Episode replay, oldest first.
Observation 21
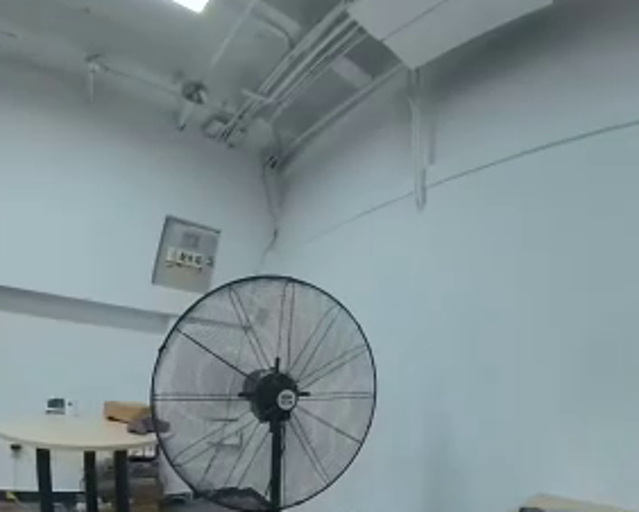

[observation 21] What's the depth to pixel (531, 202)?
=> 1.29 m
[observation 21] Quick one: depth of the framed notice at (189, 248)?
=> 3.10 m
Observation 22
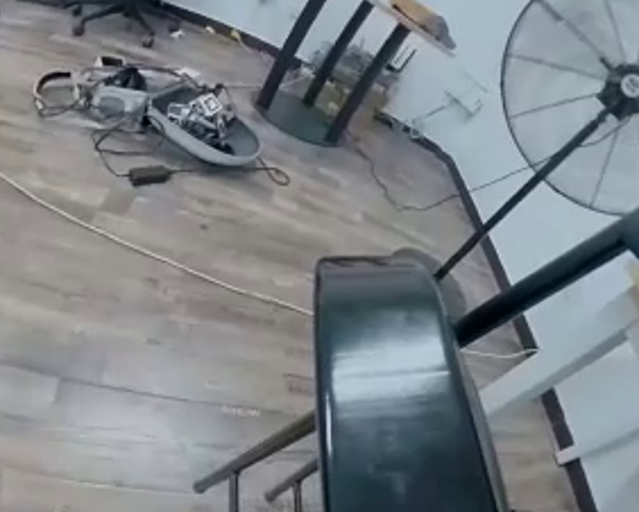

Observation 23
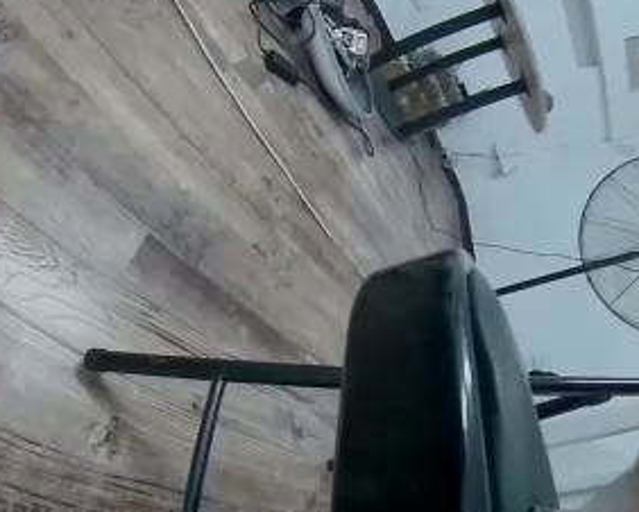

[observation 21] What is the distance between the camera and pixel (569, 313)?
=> 0.99 m
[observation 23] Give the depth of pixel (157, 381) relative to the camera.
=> 0.44 m
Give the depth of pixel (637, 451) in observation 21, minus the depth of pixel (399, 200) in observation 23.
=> -0.96 m
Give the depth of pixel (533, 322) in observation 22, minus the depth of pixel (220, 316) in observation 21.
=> 0.33 m
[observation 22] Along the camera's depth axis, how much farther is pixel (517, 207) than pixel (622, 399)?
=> 1.05 m
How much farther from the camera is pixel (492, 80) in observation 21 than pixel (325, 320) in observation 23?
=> 0.96 m
